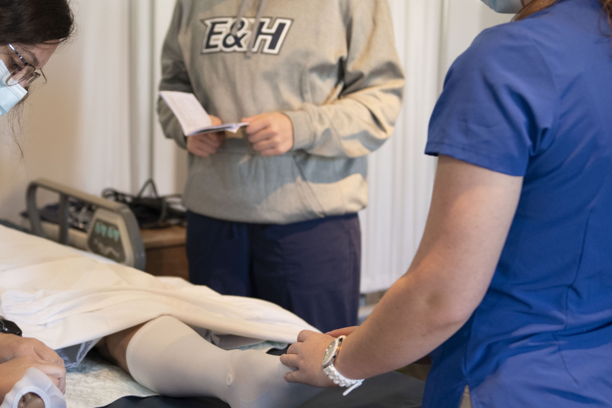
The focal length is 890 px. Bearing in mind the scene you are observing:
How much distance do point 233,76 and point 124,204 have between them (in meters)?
0.62

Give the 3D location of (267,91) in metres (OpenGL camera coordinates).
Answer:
(-0.10, 0.28, -2.22)

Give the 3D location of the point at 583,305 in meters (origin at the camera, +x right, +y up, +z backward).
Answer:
(0.31, -0.11, -1.05)

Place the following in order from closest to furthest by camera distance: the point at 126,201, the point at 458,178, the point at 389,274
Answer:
the point at 458,178 → the point at 126,201 → the point at 389,274

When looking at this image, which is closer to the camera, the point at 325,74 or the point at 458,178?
the point at 458,178

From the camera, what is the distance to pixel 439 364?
43.4 inches

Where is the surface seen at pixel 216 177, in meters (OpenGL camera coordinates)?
(-0.23, 0.07, -2.27)

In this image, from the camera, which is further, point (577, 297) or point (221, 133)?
point (221, 133)

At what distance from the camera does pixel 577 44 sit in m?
0.98

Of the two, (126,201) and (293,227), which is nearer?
(293,227)

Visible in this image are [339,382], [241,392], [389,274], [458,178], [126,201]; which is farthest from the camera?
[389,274]

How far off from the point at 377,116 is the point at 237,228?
44cm

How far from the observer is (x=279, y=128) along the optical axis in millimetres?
2048

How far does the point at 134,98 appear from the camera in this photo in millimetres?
3289

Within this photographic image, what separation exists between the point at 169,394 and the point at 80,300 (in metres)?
0.32

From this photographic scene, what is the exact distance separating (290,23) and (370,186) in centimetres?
155

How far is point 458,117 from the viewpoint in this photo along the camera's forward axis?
964 mm

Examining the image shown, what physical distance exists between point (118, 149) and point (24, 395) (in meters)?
2.14

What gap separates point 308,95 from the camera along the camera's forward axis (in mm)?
2216

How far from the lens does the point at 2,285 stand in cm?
189

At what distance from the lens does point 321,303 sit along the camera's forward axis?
2232 mm

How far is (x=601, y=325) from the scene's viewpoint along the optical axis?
3.55 feet

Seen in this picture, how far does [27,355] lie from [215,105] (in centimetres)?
108
